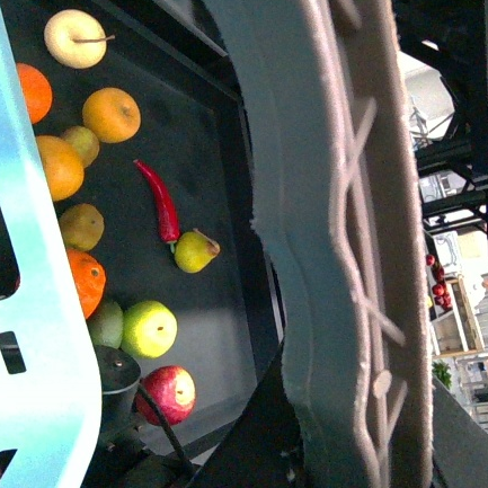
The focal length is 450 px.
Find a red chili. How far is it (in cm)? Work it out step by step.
Position in the image: (160, 204)
Edges: (147, 164), (175, 242)
Apparent span = sqrt((175 - 147)**2 + (242 - 164)**2) = 83 px
Actual span ~ 14.3 cm
Distance from the camera = focal length * actual span / apparent span = 450 * 14.3 / 83 = 77.5 cm
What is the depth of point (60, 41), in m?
0.62
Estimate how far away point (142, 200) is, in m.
0.75
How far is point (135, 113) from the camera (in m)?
0.68
